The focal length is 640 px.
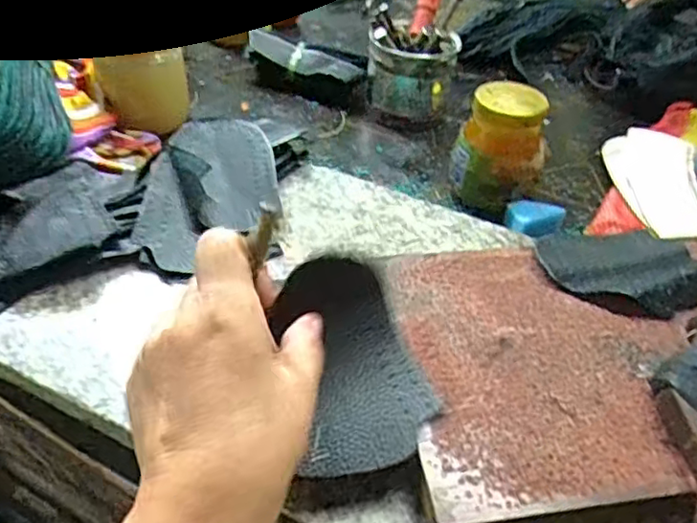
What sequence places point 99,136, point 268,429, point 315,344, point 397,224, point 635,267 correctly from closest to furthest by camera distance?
point 268,429
point 315,344
point 635,267
point 397,224
point 99,136

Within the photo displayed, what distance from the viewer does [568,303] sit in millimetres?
389

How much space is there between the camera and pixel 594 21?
0.777 metres

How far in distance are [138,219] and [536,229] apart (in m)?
0.291

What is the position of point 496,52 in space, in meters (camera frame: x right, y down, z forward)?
(0.172, -0.243, 0.738)

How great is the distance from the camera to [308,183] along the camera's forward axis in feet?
1.662

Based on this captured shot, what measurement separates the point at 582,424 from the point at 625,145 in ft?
1.171

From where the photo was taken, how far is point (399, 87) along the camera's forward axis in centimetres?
61.2

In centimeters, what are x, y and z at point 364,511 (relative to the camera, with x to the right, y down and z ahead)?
(0.8, 11.9, 30.3)

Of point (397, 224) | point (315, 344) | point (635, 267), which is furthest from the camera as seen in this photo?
point (397, 224)

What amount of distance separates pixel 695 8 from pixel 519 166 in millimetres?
407

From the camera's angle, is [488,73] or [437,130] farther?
[488,73]

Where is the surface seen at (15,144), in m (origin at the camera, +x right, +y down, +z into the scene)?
(-0.245, -0.086, 0.469)

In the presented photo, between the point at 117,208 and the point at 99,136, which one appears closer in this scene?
the point at 117,208

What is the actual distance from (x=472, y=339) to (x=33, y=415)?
0.815ft

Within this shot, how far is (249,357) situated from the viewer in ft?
0.787

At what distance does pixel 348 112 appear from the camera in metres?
0.635

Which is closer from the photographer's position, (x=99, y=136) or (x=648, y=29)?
(x=99, y=136)

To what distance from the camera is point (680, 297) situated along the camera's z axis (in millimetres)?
393

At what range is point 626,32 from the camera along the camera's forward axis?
740 millimetres

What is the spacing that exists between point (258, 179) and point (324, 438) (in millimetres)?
229

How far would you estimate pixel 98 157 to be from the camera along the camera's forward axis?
0.518 m

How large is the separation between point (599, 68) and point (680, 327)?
1.522ft
